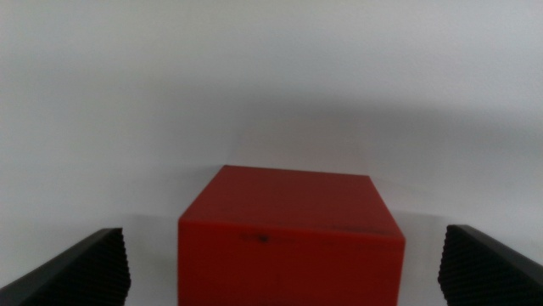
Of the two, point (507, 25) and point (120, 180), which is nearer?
point (507, 25)

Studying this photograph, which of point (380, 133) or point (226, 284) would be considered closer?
point (226, 284)

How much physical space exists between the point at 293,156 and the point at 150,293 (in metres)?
0.078

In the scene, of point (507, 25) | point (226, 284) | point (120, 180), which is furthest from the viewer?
point (120, 180)

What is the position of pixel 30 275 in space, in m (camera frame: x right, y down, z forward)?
(-0.055, 0.028, 0.088)

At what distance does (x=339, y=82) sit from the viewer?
0.126 metres

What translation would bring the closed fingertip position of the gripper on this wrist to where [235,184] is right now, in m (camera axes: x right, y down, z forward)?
(-0.018, -0.022, 0.002)

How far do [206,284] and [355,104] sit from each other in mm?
73

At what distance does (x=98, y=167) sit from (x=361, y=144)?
0.305 ft

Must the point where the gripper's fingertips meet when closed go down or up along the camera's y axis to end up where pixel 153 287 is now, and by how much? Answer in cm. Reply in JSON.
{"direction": "down", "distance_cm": 2.1}

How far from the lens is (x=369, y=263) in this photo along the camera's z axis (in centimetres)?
9.1

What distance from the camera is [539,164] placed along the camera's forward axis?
12.8 cm

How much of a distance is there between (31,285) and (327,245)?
66 millimetres

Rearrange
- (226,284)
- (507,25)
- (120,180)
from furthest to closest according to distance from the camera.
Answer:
1. (120,180)
2. (507,25)
3. (226,284)

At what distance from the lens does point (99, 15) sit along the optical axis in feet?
0.416

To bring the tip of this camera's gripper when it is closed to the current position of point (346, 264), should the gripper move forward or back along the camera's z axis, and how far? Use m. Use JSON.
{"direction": "back", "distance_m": 0.027}

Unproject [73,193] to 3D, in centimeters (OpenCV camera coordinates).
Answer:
(-7.3, 1.5, 14.1)

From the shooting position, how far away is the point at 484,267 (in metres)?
0.096

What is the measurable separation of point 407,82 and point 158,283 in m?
0.116

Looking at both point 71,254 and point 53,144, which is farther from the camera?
point 53,144

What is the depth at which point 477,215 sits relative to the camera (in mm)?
133

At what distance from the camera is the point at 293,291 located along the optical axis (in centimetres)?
9.3

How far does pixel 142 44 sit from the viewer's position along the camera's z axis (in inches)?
5.03

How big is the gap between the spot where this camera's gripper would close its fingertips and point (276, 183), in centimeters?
2.3

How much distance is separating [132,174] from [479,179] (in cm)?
12.0

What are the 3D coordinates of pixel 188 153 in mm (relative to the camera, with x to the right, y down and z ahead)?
(-29, 0, 135)

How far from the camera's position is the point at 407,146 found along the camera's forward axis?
12.9 cm
